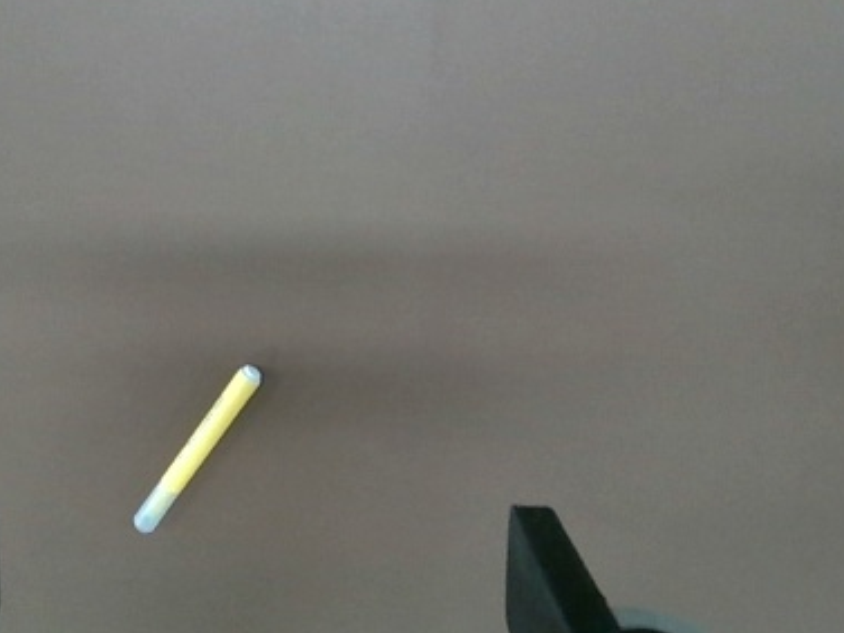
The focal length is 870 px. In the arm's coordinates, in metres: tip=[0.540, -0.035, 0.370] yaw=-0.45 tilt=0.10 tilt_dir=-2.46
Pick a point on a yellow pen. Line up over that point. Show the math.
Yellow pen: at (245, 381)
Spot straight below the gripper: (318, 188)
Offset right in the image ≈ -0.048 m
Offset up in the image ≈ -0.120 m
Image right, in the arm's axes = (cos(yaw), sin(yaw)) = (cos(-0.45), sin(-0.45)) = (0.900, -0.435)
Image up, in the arm's axes = (-sin(yaw), cos(yaw)) = (0.435, 0.900)
Move = offset right × image right + offset up × image up = -0.048 × (0.900, -0.435) + (-0.120) × (0.435, 0.900) = (-0.095, -0.087) m
Target = tip + move = (0.540, -0.035) + (-0.095, -0.087) = (0.445, -0.122) m
Length of the move = √((-0.095)² + (-0.087)²) = 0.129 m
Already lined up (within 0.02 m)? 0.129 ≥ 0.02, so no
